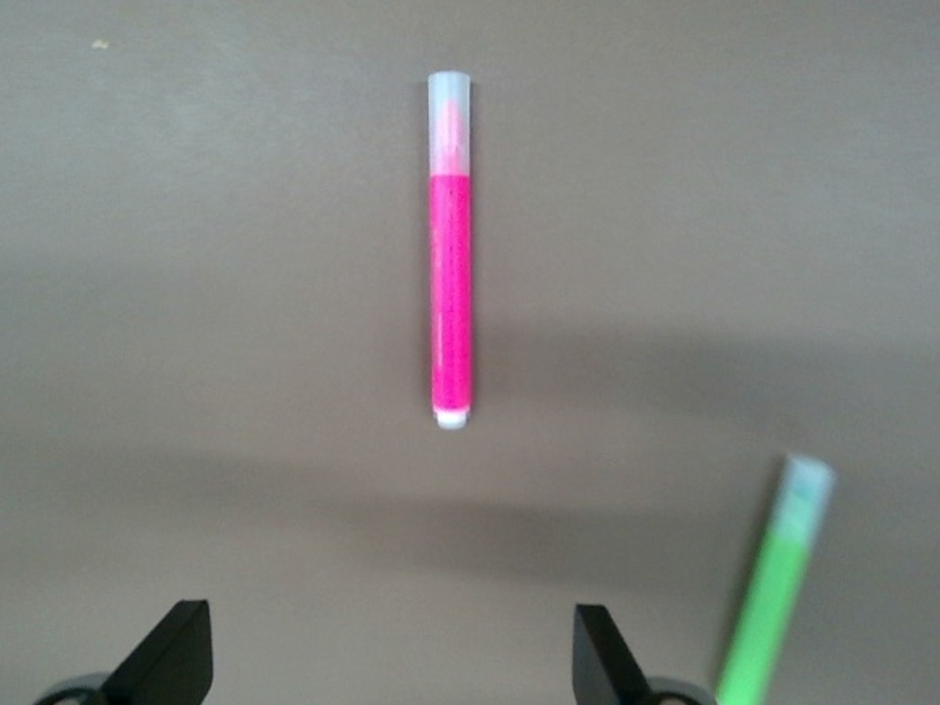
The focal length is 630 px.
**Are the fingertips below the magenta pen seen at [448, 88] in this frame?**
Yes.

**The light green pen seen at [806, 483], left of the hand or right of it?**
Right.

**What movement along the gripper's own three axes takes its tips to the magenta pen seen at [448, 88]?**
0.6 inches right / 6.4 inches up / 3.3 inches forward.

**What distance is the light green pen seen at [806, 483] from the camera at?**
10.4 inches.

